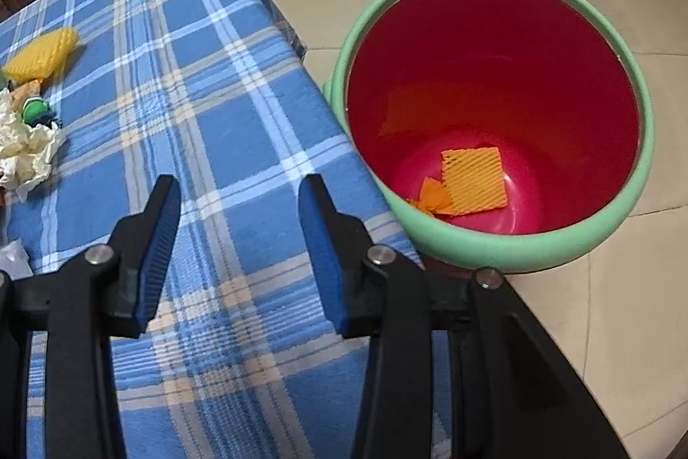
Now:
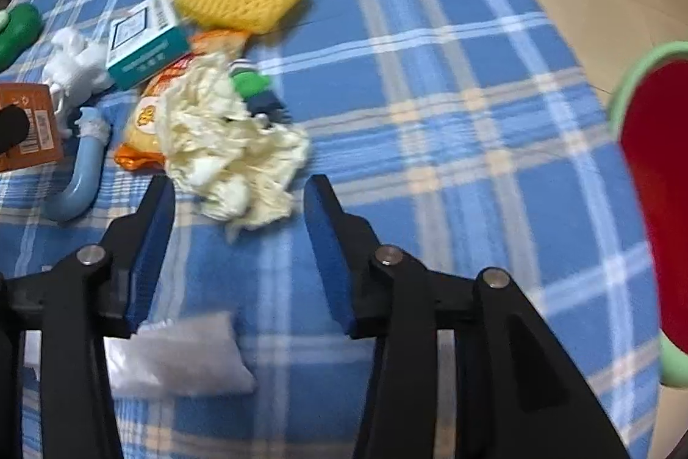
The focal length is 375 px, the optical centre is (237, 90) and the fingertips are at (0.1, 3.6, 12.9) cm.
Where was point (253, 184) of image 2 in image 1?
[30, 163]
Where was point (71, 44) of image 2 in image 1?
out of view
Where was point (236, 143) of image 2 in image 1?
[13, 138]
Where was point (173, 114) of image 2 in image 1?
out of view
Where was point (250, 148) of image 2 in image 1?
[26, 142]
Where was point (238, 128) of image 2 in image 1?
[14, 129]
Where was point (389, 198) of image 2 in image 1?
[109, 155]
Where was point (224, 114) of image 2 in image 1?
[3, 122]
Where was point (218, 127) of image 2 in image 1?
[2, 131]
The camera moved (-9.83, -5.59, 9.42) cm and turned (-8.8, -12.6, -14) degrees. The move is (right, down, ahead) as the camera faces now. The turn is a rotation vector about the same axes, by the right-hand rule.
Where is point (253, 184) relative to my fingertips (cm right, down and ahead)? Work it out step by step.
Same point in image 1: (30, 163)
Lens distortion: too large to triangulate
Estimated depth ≈ 14.9 cm
Right of the camera = (x − centre x) × depth ÷ focal length = (253 − 237) × 14.9 ÷ 375 = 0.6 cm
Down from the camera = (y − centre y) × depth ÷ focal length = (184 − 90) × 14.9 ÷ 375 = 3.7 cm
Offset = (right, down, depth) − fingertips = (0.6, 3.7, 14.9) − (0.1, 3.6, 12.9) = (0.5, 0.1, 2.0) cm
Would the fingertips close on that exact spot? no
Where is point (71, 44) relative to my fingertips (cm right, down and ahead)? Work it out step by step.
Same point in image 1: out of view, so can't triangulate
Estimated depth ≈ 23.9 cm
Right of the camera ≈ -11.5 cm
Down from the camera ≈ -3.2 cm
Offset = (right, down, depth) − fingertips = (-11.5, -3.2, 23.9) − (0.1, 3.6, 12.9) = (-11.6, -6.8, 11.0) cm
Would the fingertips close on that exact spot? no
